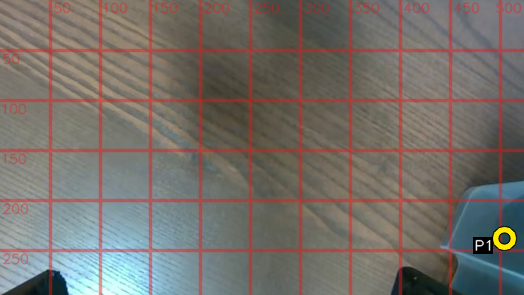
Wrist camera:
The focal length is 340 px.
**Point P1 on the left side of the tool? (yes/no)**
No.

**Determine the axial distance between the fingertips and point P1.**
0.12 metres.

